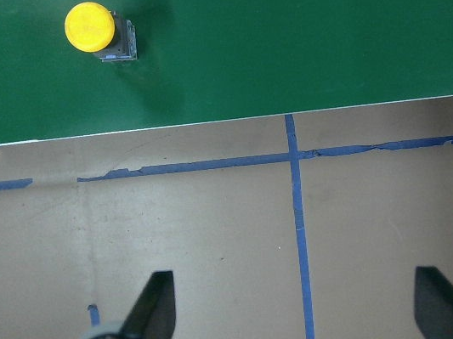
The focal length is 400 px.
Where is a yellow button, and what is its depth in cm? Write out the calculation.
Pixel: (89, 26)
Opposite edges: (89, 2), (89, 52)
Span in the image = 52 - 2 = 50 px
Actual span: about 4.1 cm
Depth = focal length * actual span / span in the image = 400 * 4.1 / 50 = 32.8 cm
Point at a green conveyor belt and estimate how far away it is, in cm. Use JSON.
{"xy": [410, 22], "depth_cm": 38.0}
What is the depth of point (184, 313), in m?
0.46
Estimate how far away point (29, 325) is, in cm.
45.8
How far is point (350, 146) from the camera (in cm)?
45.4
